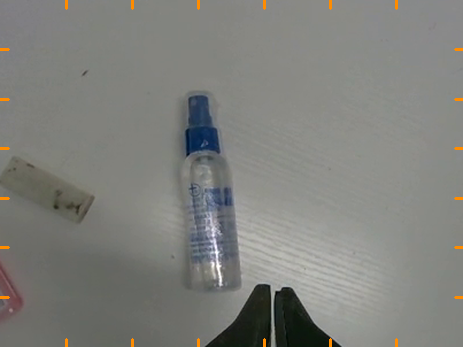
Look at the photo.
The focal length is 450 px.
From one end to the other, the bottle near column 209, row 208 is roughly 12.8 centimeters.
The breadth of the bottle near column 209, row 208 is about 3.5 centimeters.
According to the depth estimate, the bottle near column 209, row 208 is 28.7 centimeters from the camera.
